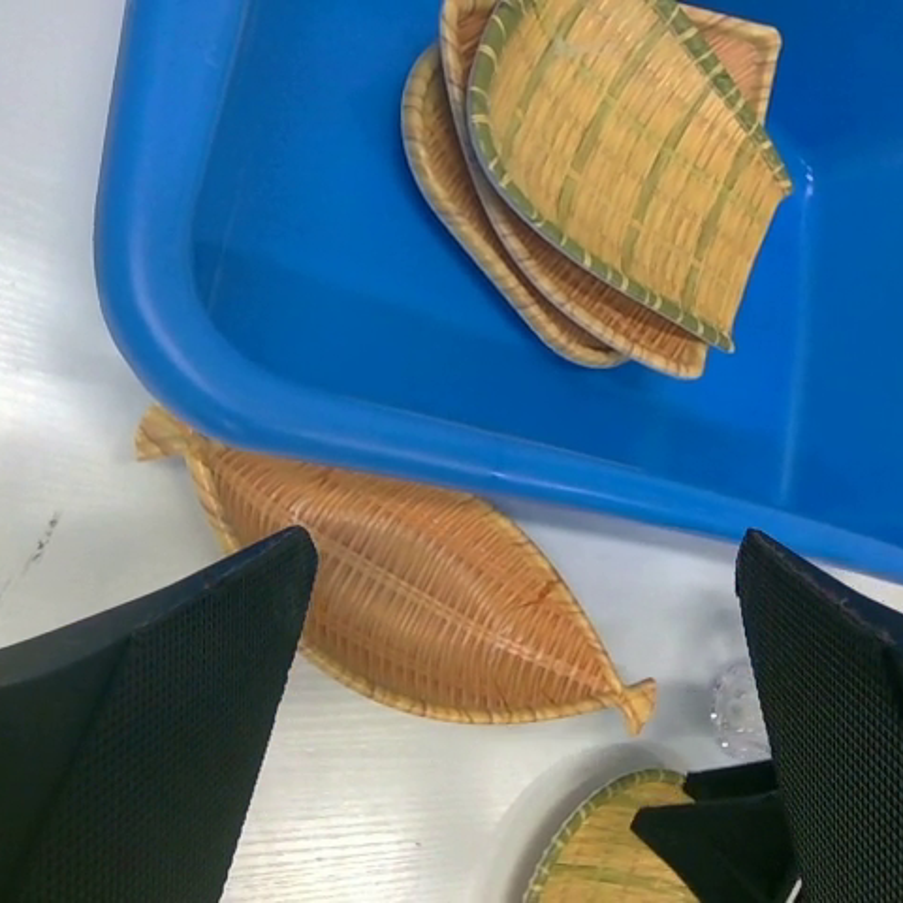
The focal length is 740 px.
In the picture, does the blue plastic bin near [290, 296] sit to the left or to the right of the jaws of the gripper? -> left
Seen in this image, does the gripper lie right or left of the leaf-shaped tray near [612, 126]? -> left
